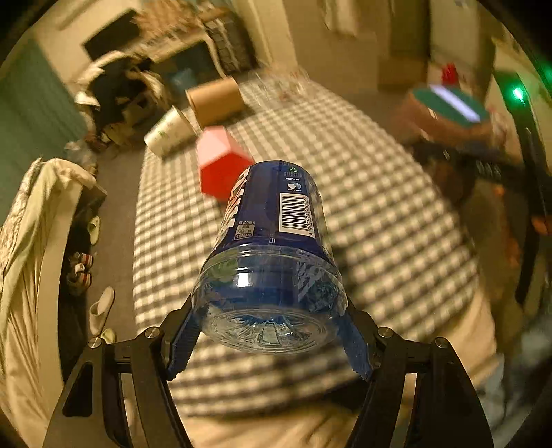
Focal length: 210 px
What's the camera's distance to the blue label located at 272,241 (inches)? No need to be exact. Answer: 4
nearer the camera? pixel 283,328 or the checked table located at 379,214 Answer: pixel 283,328
Depth to pixel 387,267, please. I need it in inches. No need to be exact. Answer: 7
Compute the depth of pixel 298,93 in camera coordinates. I need it in inches. No need to be exact. Answer: 14
Has pixel 259,261 got more than 7 inches of space between it and the camera? (yes/no) Answer: no
